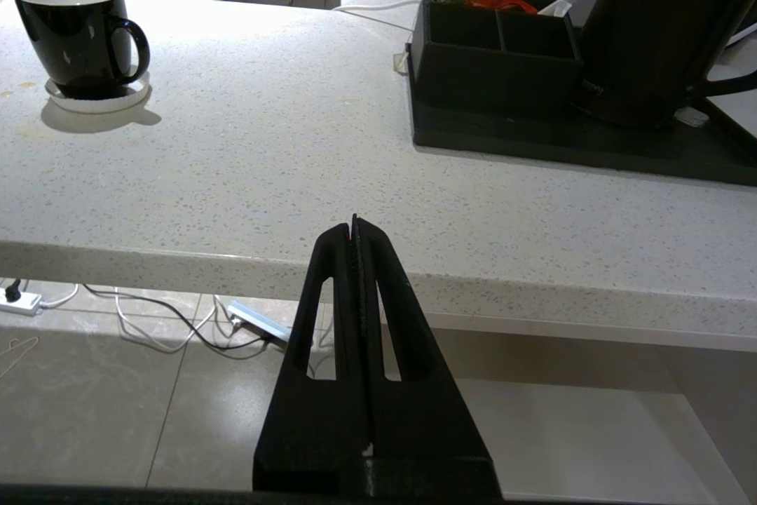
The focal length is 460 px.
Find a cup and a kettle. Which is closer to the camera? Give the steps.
Cup: pixel (74, 45), depth ≈ 39.3 cm
Kettle: pixel (643, 63), depth ≈ 45.2 cm
Depths: 39.3 < 45.2
Closer to the camera: cup
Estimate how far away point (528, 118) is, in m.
0.464
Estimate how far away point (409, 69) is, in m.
0.493
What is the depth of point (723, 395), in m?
0.642
